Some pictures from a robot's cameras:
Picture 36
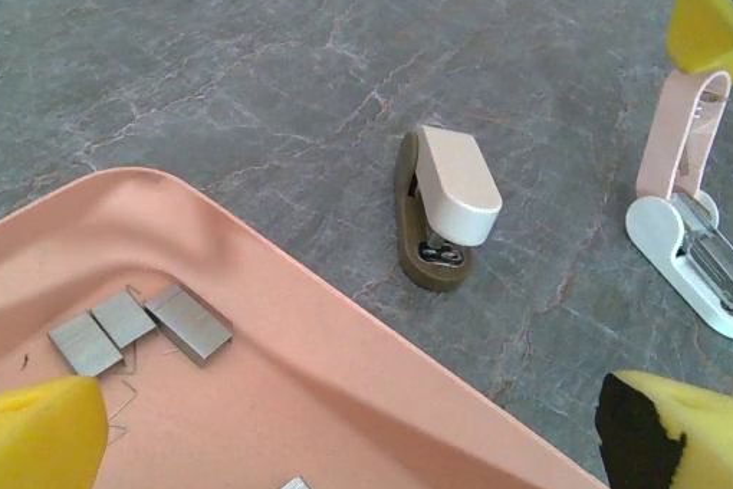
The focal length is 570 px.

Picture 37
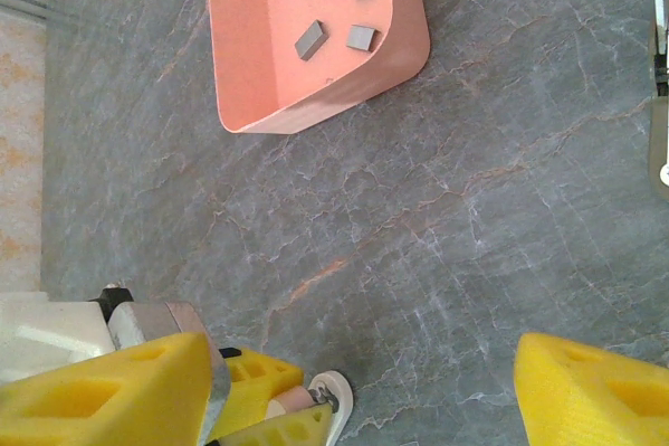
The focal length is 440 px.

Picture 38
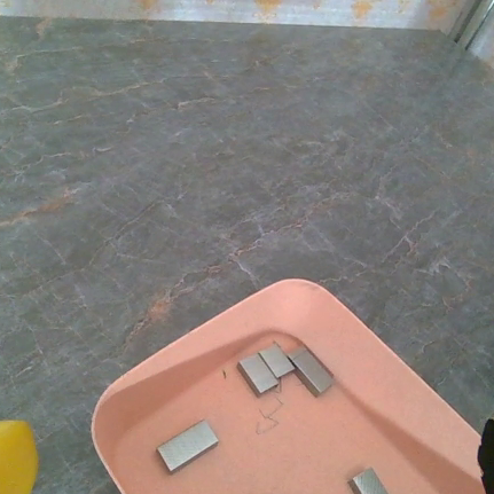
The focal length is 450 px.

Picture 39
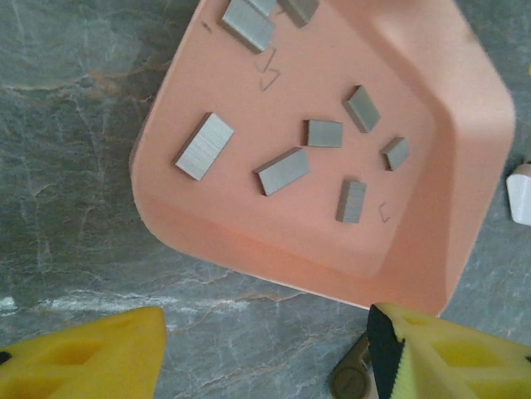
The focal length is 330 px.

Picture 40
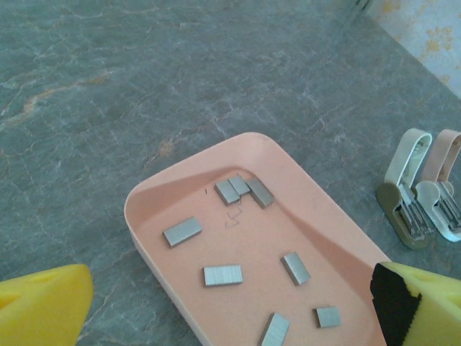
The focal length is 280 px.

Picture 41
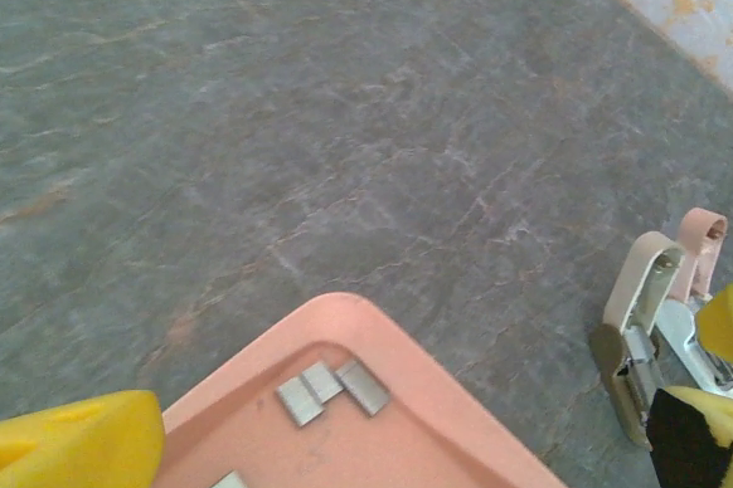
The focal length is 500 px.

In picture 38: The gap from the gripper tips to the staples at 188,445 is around 120 millimeters.
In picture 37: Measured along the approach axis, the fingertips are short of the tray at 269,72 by 229 millimeters.
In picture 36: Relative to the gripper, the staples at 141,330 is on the left.
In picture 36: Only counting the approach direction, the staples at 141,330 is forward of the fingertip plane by 63 millimeters.
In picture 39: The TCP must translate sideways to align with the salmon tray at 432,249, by 99 millimeters right.
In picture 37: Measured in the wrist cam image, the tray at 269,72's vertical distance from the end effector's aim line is 15 millimeters up.
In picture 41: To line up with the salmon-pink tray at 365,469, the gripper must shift left.
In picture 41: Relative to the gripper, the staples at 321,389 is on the left.
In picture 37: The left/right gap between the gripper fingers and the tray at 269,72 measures 62 millimeters left.
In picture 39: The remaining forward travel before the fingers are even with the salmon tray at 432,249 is 93 millimeters.
